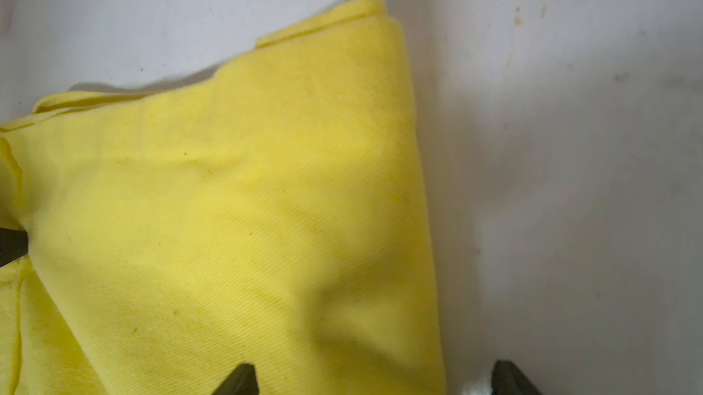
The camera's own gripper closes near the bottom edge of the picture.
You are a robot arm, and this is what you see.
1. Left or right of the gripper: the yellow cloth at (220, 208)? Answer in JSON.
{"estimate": "left"}
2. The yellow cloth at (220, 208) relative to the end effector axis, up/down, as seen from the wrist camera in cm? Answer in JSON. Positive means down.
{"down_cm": -2.1}
